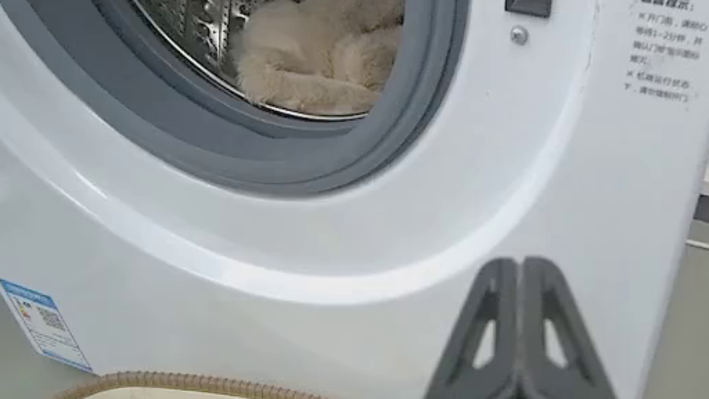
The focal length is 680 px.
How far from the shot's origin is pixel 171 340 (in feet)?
2.04

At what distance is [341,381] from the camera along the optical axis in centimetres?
53.3

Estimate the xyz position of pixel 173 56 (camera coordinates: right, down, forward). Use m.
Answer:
(-0.136, -0.111, 0.570)

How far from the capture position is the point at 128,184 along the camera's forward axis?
55.5 centimetres

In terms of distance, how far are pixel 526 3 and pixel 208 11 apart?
1.229 feet

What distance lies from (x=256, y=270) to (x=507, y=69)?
0.27 meters

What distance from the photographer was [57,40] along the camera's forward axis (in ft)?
1.65

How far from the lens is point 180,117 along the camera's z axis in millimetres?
527

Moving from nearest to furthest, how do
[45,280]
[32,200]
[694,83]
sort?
[694,83], [32,200], [45,280]

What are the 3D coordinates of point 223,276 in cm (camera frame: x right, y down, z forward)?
(-9.6, 5.8, 53.6)

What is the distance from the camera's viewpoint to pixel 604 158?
0.31 m

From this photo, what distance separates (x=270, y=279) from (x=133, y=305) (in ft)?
0.52

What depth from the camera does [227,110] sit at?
0.55m

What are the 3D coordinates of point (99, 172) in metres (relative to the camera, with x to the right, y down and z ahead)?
(-0.189, -0.020, 0.564)

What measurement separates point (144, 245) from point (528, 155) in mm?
327

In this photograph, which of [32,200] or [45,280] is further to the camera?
[45,280]

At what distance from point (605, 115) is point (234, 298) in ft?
1.09

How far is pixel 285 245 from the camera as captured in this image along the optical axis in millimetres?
502

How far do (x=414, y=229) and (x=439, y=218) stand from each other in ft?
0.07

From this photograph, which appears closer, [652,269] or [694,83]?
[694,83]

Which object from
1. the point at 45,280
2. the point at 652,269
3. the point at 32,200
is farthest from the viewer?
the point at 45,280

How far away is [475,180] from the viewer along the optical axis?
1.267ft
